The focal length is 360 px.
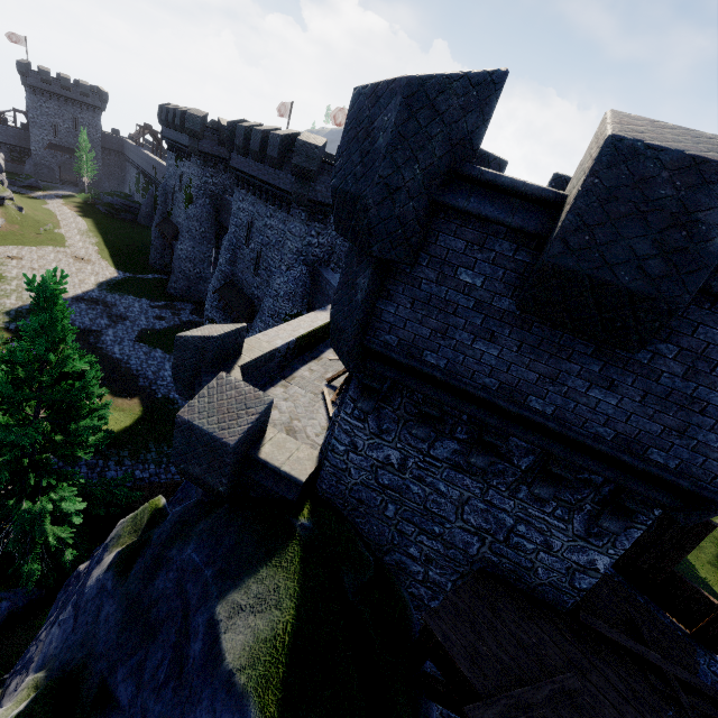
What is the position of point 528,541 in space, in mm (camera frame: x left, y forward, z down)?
(-2804, 5922, 3007)

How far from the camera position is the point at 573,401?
455 centimetres

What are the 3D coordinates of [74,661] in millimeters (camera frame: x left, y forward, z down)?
(5926, 7480, 6300)

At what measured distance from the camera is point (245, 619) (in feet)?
19.0

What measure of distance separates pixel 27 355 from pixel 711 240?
44.5 feet

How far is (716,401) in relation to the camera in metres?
4.02

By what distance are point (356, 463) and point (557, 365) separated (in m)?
3.85

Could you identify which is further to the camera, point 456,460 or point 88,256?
point 88,256

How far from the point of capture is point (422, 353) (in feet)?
16.6

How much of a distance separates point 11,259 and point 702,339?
47360mm

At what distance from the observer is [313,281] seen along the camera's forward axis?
23.9m

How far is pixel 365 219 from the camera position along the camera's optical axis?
14.0 ft

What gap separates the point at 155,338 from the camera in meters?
29.7

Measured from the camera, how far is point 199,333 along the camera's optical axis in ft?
30.6

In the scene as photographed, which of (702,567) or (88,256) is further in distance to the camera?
(88,256)

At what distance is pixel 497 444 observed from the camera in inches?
206

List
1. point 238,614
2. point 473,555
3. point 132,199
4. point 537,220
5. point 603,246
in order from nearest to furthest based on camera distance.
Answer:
1. point 603,246
2. point 537,220
3. point 238,614
4. point 473,555
5. point 132,199

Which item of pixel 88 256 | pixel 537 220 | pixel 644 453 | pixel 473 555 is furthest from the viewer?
pixel 88 256

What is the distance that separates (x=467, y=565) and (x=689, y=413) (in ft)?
14.2

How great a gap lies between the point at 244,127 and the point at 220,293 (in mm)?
11593

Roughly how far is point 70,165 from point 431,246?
317 ft

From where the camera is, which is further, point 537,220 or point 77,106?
point 77,106

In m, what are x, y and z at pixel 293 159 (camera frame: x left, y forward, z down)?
(3.52, 19.28, -10.70)
